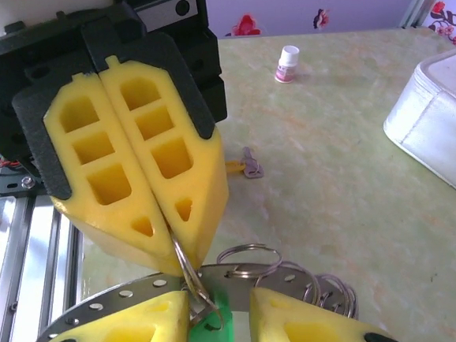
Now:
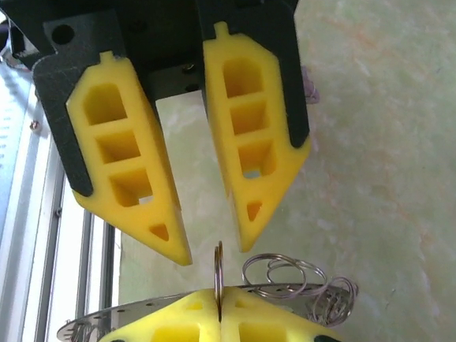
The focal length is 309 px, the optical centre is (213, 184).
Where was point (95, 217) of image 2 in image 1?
[54, 307]
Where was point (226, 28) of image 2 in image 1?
moved
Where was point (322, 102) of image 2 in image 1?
[266, 176]
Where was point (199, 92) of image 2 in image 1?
hidden
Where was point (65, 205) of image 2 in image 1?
[20, 297]
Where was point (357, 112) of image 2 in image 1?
[298, 181]
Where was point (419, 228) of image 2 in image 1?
[369, 281]
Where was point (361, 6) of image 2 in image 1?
[289, 97]
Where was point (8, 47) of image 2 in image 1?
out of view
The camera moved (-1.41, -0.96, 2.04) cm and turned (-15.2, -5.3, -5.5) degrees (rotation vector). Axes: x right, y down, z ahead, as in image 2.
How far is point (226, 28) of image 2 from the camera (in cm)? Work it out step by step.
Same point in image 1: it moved, so can't triangulate
Estimated depth: about 8.4 cm
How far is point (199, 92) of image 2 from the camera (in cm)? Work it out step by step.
Same point in image 1: hidden, so can't triangulate
Estimated depth: about 33.0 cm
